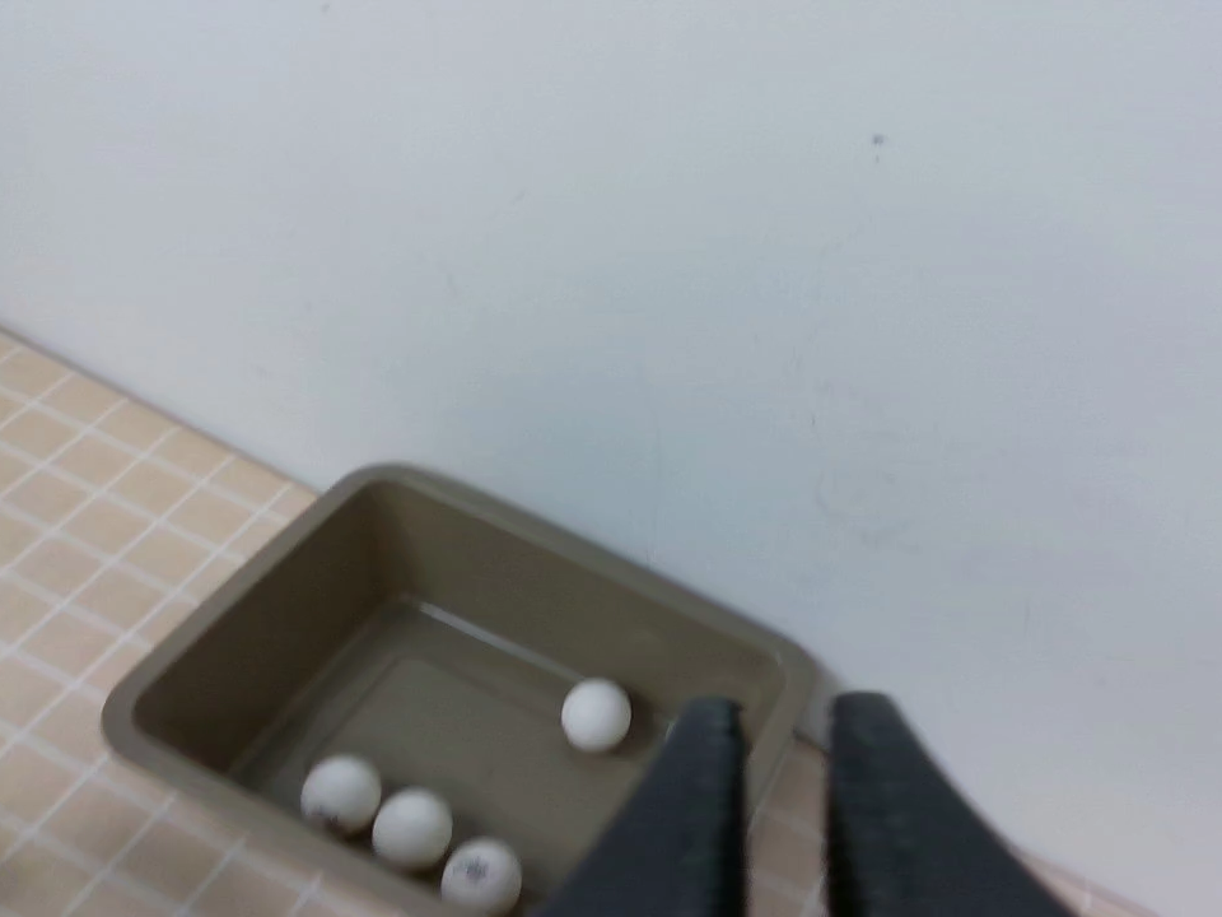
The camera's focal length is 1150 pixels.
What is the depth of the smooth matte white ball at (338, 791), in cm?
60.5
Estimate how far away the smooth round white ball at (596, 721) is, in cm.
64.6
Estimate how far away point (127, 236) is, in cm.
71.1
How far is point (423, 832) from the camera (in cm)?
59.6
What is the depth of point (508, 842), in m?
0.644
